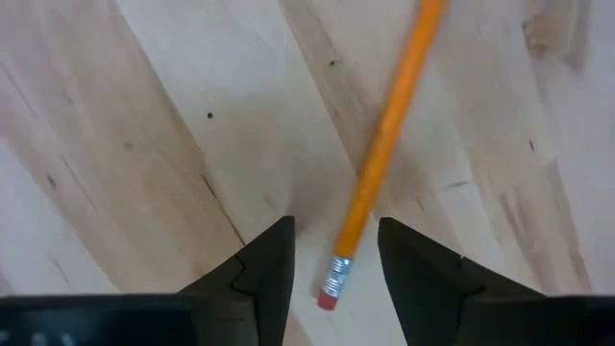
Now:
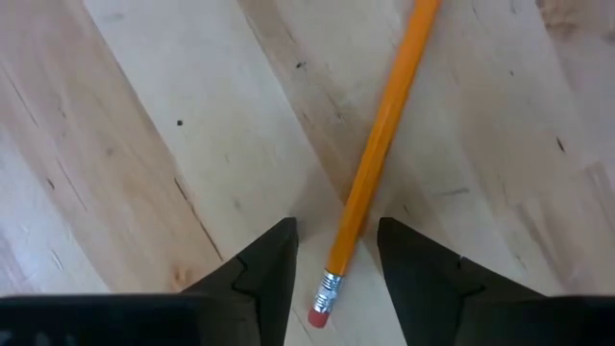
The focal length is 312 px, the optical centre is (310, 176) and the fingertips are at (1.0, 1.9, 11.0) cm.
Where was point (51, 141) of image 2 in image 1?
[55, 138]
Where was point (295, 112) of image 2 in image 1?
[327, 109]
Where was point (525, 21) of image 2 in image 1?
[512, 40]
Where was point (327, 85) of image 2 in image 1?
[356, 82]
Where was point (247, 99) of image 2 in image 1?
[282, 94]
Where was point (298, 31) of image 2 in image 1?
[333, 30]
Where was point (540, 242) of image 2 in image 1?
[514, 226]
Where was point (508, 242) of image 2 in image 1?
[492, 227]
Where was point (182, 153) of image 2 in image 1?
[211, 147]
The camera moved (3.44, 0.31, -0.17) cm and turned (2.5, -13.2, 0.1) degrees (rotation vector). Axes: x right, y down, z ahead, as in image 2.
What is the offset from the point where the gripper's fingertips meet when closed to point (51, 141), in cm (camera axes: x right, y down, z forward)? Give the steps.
In image 1: (55, 138)
Lens distortion: small
With the camera's turn undone = (55, 138) rotated by (-2.5, 13.2, -0.1) degrees = (158, 156)
Parallax in x = 158 - 51 = 107 px
Pixels from centre = 158 - 310 = -152 px
Depth = (focal length * move right - pixels from centre * move ahead) / parallax = (312 * 3.44 - (-152) * (-0.17)) / 107 = (1073.28 - 25.84) / 107 = 1047.44 / 107 = 9.8 cm
Right of the camera = (x - centre x) * depth / focal length = (51 - 310) * 9.8 / 312 = -8.1 cm
Down from the camera = (y - centre y) * depth / focal length = (141 - 176) * 9.8 / 312 = -1.1 cm
Offset = (right, down, depth) - fingertips = (-8.1, -1.1, 9.8) - (1.0, 1.9, 11.0) = (-9.1, -3.0, -1.2) cm
Between the fingers? no
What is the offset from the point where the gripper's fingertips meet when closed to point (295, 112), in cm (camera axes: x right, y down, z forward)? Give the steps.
In image 1: (327, 109)
Lens distortion: small
With the camera's turn undone = (327, 109) rotated by (-2.5, 13.2, -0.1) degrees = (401, 121)
Parallax in x = 401 - 295 = 106 px
Pixels from centre = 401 - 310 = 91 px
Depth = (focal length * move right - pixels from centre * move ahead) / parallax = (312 * 3.44 - 91 * (-0.17)) / 106 = (1073.28 - (-15.47)) / 106 = 1088.75 / 106 = 10.3 cm
Right of the camera = (x - centre x) * depth / focal length = (295 - 310) * 10.3 / 312 = -0.5 cm
Down from the camera = (y - centre y) * depth / focal length = (112 - 176) * 10.3 / 312 = -2.1 cm
Offset = (right, down, depth) - fingertips = (-0.5, -2.1, 10.3) - (1.0, 1.9, 11.0) = (-1.5, -4.0, -0.7) cm
Between the fingers? no
